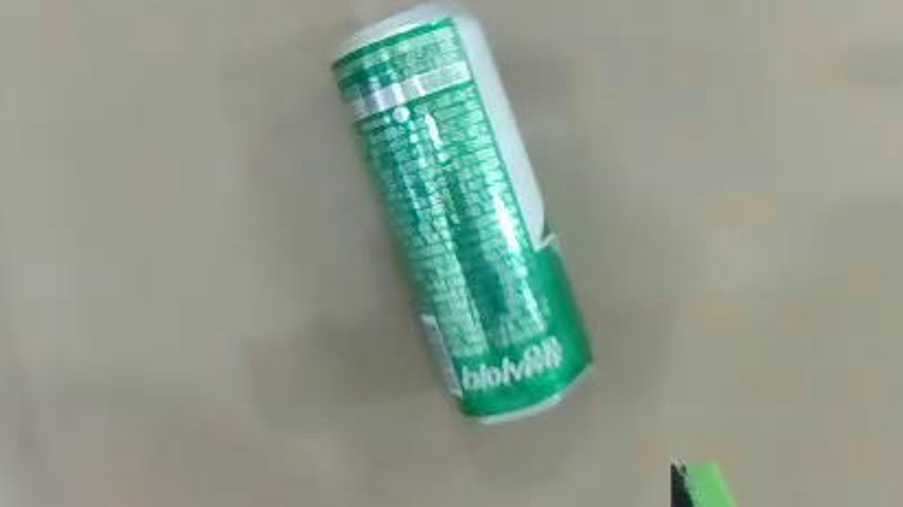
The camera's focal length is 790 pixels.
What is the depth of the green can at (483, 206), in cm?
26.2
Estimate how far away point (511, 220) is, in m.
0.254
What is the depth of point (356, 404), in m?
0.301
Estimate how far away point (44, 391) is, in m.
0.283
